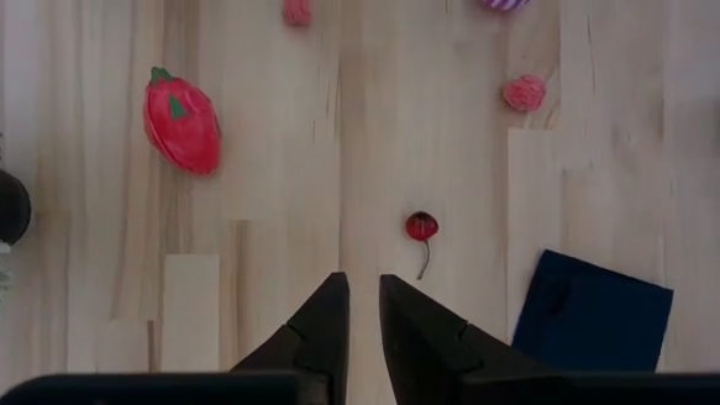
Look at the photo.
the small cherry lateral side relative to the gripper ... right
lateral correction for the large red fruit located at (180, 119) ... left: 10.8 centimetres
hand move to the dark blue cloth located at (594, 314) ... right: 20.3 centimetres / down: 11.9 centimetres / forward: 17.8 centimetres
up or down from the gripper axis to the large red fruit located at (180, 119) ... up
